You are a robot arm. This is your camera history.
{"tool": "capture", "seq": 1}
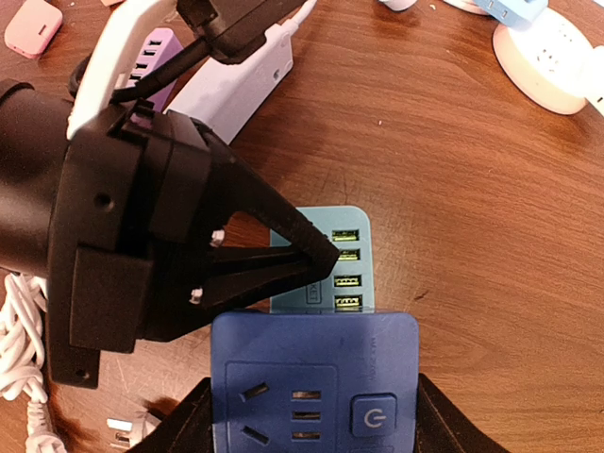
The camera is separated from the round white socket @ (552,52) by seventeen centimetres.
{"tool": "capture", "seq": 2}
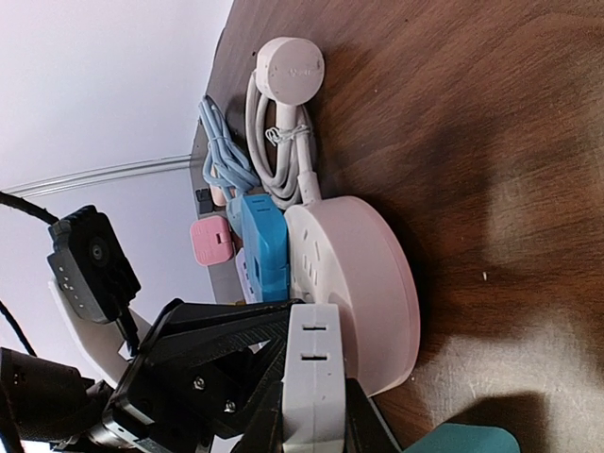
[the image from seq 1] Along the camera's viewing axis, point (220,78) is sixteen centimetres out.
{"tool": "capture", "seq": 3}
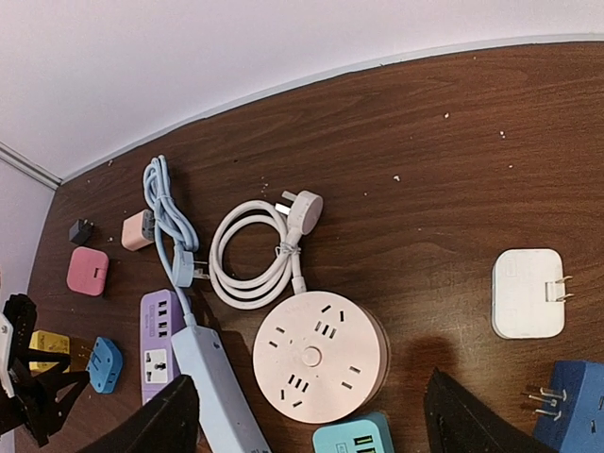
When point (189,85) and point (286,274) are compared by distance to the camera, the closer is point (286,274).
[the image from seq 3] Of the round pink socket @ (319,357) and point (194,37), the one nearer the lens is the round pink socket @ (319,357).
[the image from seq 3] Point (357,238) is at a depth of twenty-seven centimetres.
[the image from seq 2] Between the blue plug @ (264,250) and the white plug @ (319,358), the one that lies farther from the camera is the blue plug.
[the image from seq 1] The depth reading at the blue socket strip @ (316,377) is eight centimetres.
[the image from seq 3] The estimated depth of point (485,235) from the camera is twenty-three centimetres.
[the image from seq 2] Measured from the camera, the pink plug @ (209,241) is forty-three centimetres away.
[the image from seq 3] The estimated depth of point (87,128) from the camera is forty-nine centimetres.
